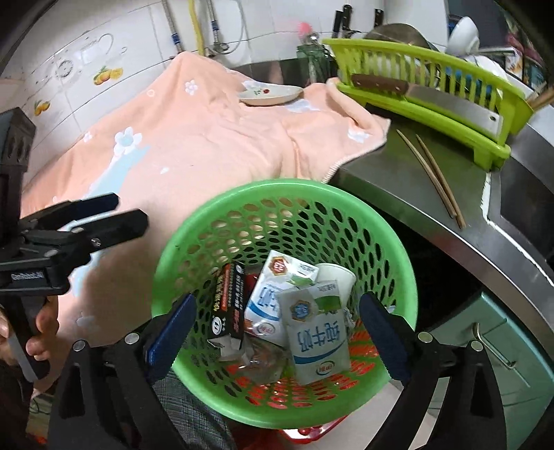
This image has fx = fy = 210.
Query: Is point (x=411, y=297) nearer than 80 millimeters to the camera or not?
Result: No
Query: Is point (x=362, y=382) nearer than 320 millimeters to the camera or not?
Result: Yes
Query: Is point (x=217, y=171) nearer than 500 millimeters to the camera or not?
Result: Yes
Query: Is point (x=382, y=109) nearer than 200 millimeters to the camera or not?
Result: No
Query: Is point (x=262, y=392) nearer than 300 millimeters to the camera or not?
Result: Yes
Query: Is point (x=141, y=203) nearer than 100 millimeters to the camera or not?
Result: No
